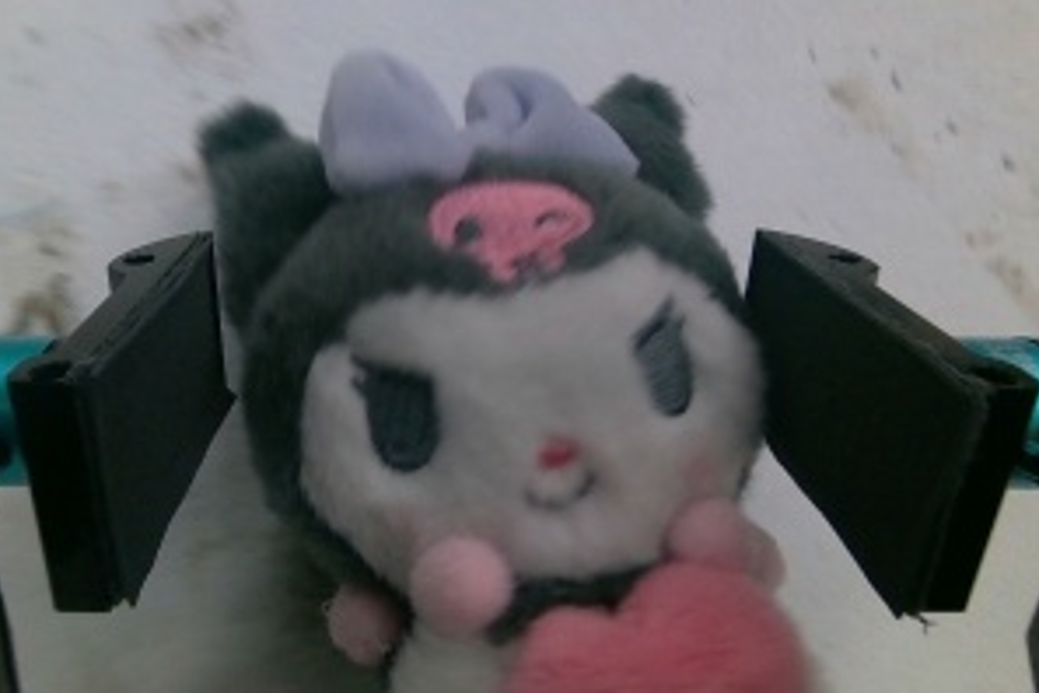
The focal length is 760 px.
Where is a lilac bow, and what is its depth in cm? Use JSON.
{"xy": [369, 152], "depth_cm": 9.6}
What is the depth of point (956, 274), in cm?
15.6
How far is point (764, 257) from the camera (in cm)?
9.7
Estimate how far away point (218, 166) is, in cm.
14.3
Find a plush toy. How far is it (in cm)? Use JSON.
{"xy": [502, 369], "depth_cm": 7.7}
